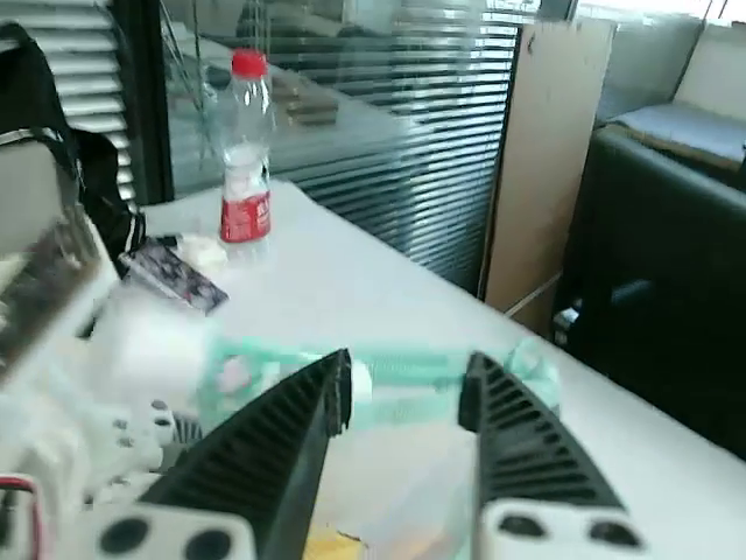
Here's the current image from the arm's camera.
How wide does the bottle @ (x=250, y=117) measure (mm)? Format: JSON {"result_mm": 44}
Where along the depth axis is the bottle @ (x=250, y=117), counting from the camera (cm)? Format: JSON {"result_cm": 51.4}
